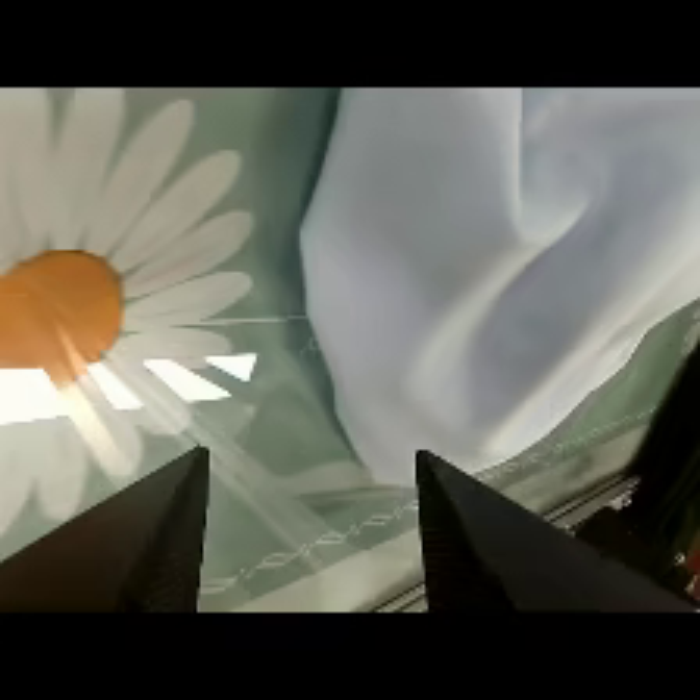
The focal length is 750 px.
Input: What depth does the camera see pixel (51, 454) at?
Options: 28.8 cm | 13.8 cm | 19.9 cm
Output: 19.9 cm
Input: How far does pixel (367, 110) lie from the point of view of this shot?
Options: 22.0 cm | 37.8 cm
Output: 22.0 cm
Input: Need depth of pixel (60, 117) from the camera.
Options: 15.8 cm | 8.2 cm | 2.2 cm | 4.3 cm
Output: 15.8 cm
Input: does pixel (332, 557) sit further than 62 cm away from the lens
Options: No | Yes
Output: No
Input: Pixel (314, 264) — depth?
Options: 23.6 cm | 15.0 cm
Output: 23.6 cm
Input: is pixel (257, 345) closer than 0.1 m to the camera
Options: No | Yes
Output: No
